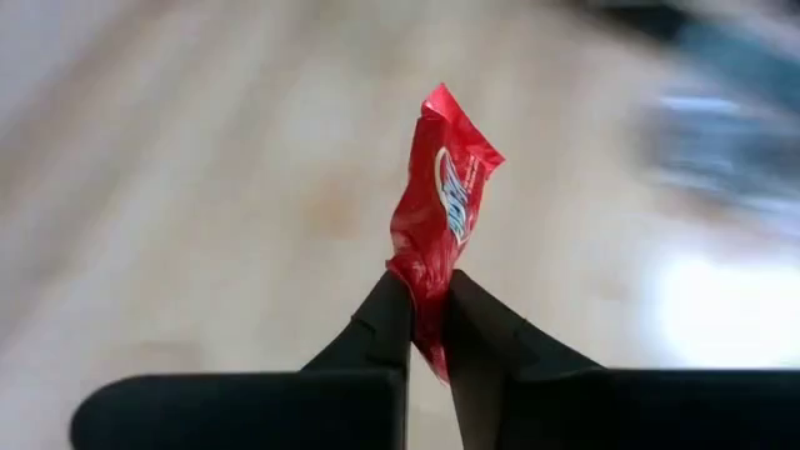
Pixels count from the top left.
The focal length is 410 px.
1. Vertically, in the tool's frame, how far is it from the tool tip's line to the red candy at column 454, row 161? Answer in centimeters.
Up by 3cm.
